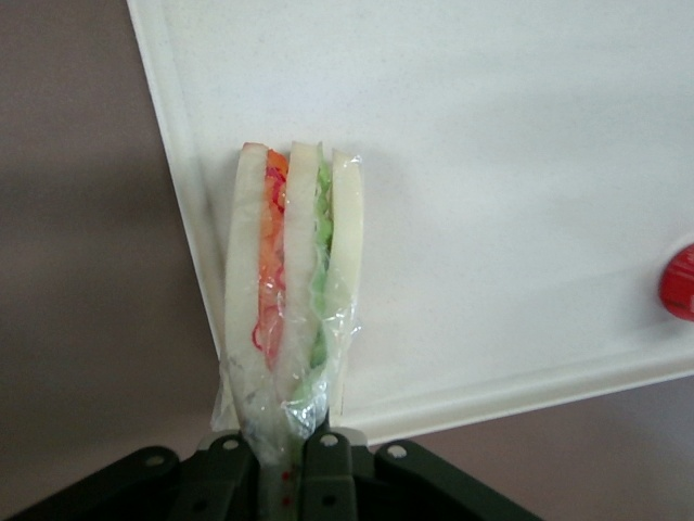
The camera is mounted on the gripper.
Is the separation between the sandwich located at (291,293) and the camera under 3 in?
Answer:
No.
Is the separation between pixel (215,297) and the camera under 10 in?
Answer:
Yes.
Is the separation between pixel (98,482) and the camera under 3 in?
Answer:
No.
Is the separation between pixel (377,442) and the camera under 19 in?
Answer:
Yes.
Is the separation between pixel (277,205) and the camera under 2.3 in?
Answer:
No.
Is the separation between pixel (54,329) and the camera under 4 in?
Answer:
No.
